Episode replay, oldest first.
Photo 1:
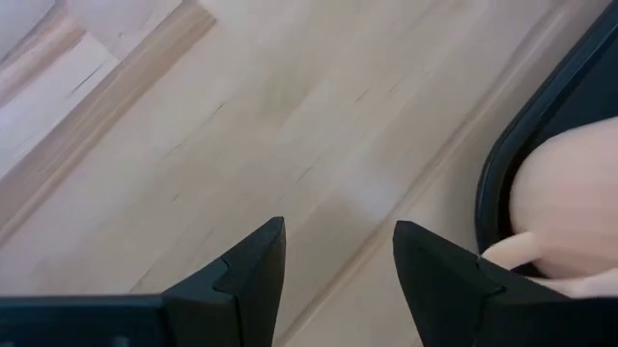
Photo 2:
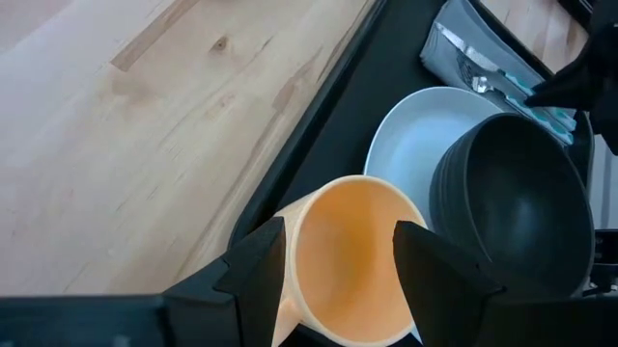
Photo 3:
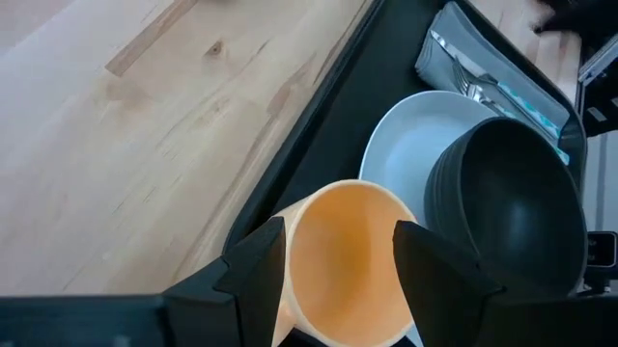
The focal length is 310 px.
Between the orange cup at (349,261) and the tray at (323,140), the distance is 4 in.
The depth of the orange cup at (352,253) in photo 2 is 9 in.
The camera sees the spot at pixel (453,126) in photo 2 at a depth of 13 in.
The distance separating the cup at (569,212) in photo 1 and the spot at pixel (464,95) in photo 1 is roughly 3 in.
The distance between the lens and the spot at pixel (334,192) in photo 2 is 7 in.
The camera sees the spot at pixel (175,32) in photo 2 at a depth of 10 in.
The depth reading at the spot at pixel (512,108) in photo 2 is 15 in.
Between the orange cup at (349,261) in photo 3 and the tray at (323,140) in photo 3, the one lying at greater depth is the tray.
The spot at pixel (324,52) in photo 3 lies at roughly 12 in from the camera.
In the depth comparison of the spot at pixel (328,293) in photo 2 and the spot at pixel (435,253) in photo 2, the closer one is the spot at pixel (435,253) in photo 2.
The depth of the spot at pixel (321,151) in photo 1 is 7 in.
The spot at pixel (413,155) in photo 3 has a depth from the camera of 12 in.
